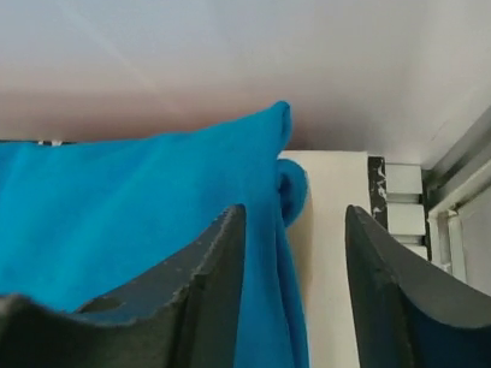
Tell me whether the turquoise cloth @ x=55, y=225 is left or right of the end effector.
Left.
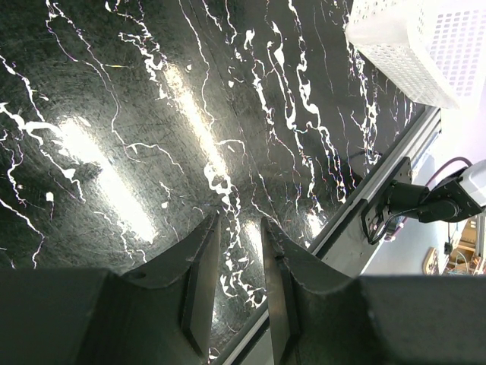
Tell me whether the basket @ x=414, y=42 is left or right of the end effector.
Right.
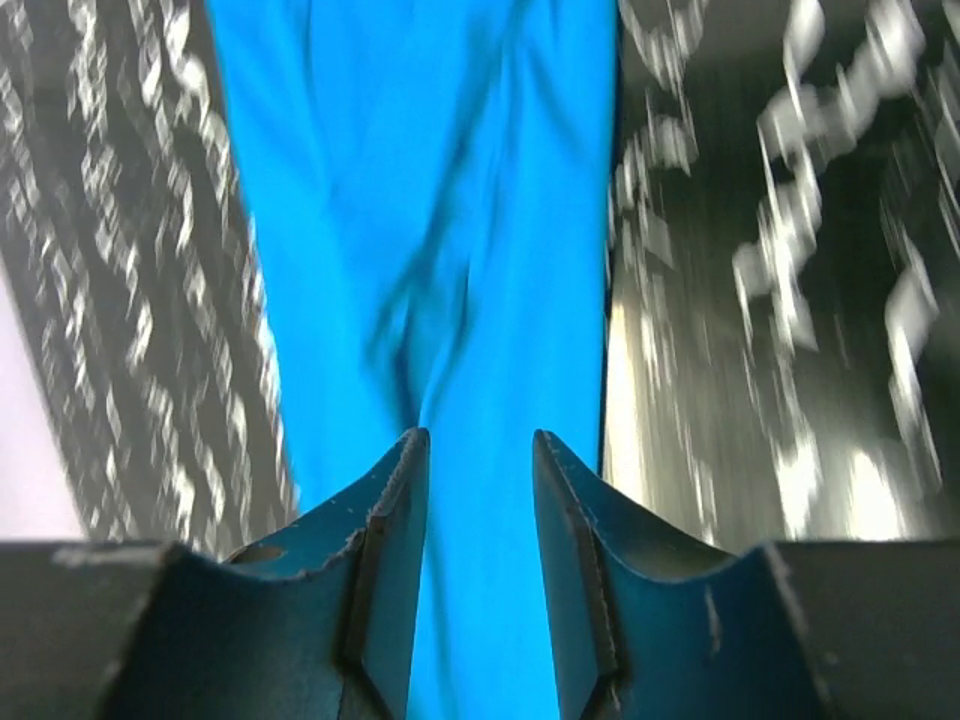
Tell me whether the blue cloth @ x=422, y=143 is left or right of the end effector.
Left.
